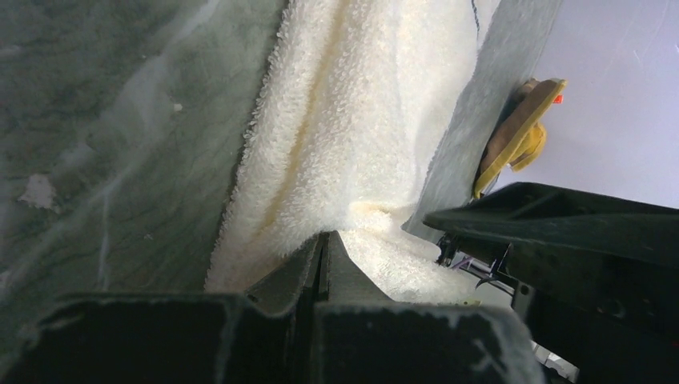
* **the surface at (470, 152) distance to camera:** 408 mm.
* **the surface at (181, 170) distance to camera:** 91 mm.
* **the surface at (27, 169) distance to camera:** 63 mm.
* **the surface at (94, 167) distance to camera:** 73 mm.
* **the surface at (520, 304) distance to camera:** 219 mm.
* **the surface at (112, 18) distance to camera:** 65 mm.
